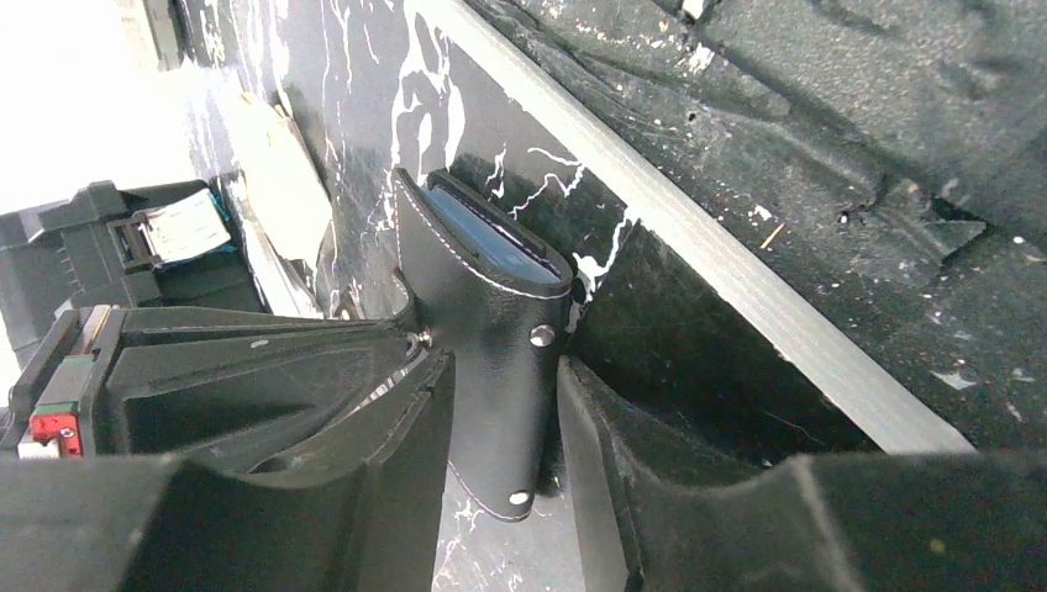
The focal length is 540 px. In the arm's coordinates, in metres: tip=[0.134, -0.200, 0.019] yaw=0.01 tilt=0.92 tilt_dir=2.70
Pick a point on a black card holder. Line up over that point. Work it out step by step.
Black card holder: pixel (489, 278)
Where the gripper would land: (505, 364)
Gap right in the picture ≈ -0.002 m
Gap up in the picture ≈ 0.027 m
Picture right, in the arm's axes = (cos(yaw), sin(yaw)) = (cos(0.01), sin(0.01)) = (1.000, 0.010)
Picture up, in the arm's axes = (-sin(yaw), cos(yaw)) = (-0.010, 1.000)
Move = gap right × picture right + gap up × picture up = -0.002 × (1.000, 0.010) + 0.027 × (-0.010, 1.000) = (-0.002, 0.027) m
New position = tip + move = (0.134, -0.200) + (-0.002, 0.027) = (0.132, -0.173) m
Length of the move = √((-0.002)² + 0.027²) = 0.027 m
Already lined up (within 0.02 m)? 0.027 ≥ 0.02, so no
